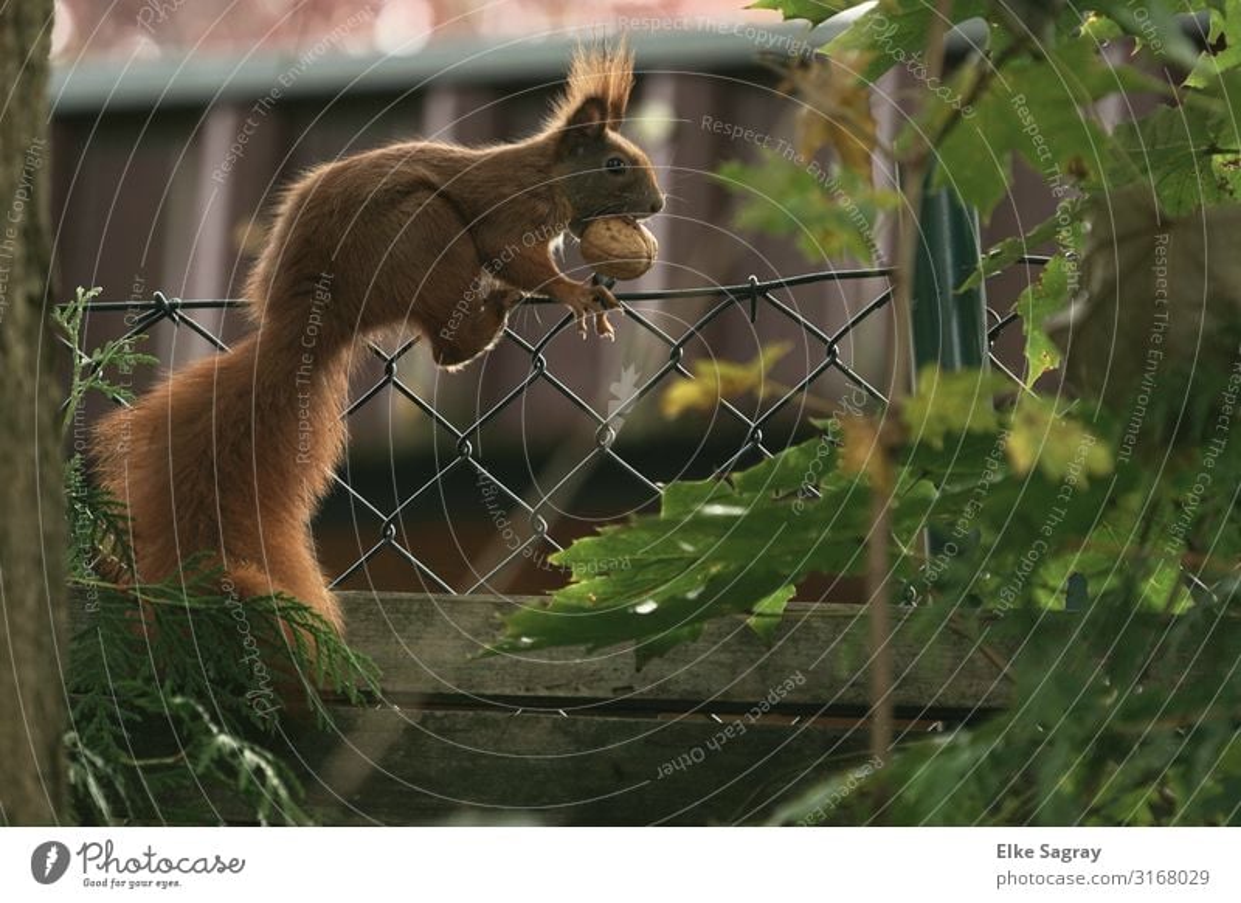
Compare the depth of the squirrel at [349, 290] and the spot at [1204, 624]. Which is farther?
the squirrel at [349, 290]

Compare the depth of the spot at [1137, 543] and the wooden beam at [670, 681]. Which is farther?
the wooden beam at [670, 681]

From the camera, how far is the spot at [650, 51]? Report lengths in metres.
approximately 1.296 metres

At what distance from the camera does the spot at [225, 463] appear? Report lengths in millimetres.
approximately 1329 millimetres

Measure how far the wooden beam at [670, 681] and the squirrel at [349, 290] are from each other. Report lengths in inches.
approximately 11.0 inches

